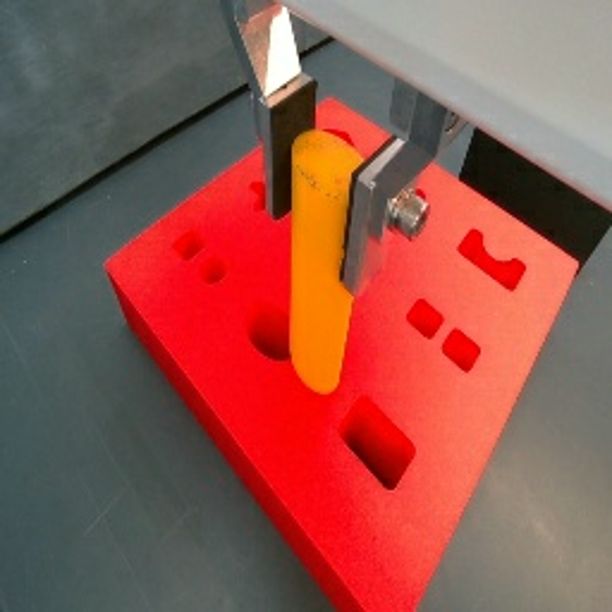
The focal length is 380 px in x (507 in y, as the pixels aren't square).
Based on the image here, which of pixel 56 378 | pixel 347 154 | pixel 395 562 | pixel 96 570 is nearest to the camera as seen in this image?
pixel 347 154

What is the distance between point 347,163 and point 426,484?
0.121 meters

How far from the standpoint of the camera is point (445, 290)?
0.239 metres

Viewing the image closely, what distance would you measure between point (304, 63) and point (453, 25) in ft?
1.528

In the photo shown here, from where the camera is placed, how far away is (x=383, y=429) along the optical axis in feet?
0.669

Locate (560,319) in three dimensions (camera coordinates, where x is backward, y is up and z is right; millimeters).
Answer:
(-293, -6, 207)

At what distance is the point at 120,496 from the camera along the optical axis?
221mm

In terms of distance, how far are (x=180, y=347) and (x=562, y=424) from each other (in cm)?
25.2

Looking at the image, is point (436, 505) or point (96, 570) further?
point (96, 570)

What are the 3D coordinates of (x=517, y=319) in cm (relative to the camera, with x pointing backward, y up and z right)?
(-22.9, -0.5, 13.5)

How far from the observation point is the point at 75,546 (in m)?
0.207

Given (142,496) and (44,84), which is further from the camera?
(44,84)

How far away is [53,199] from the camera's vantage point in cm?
33.2

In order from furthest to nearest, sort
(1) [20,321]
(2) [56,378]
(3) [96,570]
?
(1) [20,321]
(2) [56,378]
(3) [96,570]

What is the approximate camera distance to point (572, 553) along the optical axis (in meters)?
0.212

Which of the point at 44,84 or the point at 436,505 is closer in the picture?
the point at 436,505

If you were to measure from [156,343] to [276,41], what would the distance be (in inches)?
5.95

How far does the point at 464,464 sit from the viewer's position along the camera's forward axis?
0.185 meters

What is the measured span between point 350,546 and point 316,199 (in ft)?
0.377

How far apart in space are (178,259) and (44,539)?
0.142 metres

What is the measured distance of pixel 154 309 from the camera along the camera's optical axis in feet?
0.741

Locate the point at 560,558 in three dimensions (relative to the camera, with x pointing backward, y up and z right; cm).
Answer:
(-21.0, -10.6, 14.8)

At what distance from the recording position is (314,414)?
0.644 feet
